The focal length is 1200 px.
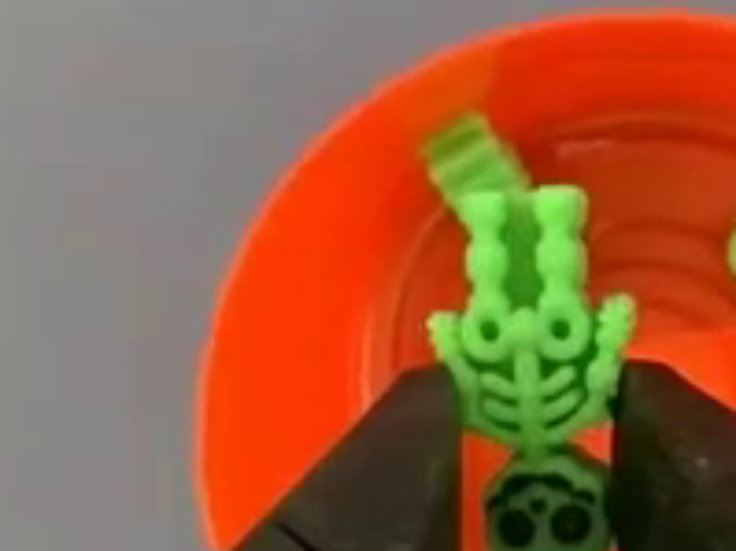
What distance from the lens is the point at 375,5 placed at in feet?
0.64

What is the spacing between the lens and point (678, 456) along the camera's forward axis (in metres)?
0.09

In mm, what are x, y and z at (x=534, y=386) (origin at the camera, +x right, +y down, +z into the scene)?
(14, 9, 100)

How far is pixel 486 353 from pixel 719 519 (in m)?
0.03

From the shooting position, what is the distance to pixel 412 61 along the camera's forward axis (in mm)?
195

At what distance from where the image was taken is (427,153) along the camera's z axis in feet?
0.56

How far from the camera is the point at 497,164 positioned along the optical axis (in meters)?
0.17

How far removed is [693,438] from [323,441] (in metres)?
0.11

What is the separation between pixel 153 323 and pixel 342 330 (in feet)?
0.13

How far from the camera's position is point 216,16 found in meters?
0.20

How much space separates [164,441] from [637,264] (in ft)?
0.30

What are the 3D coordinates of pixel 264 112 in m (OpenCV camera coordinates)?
(-0.017, -0.028, 0.204)

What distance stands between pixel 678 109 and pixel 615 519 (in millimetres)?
86

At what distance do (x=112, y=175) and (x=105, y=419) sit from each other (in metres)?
0.04

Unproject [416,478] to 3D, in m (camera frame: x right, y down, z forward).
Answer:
(0.003, 0.014, 0.081)

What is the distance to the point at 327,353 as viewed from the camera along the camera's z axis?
0.621 ft

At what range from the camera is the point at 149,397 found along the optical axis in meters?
0.22

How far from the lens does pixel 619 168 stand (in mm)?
183
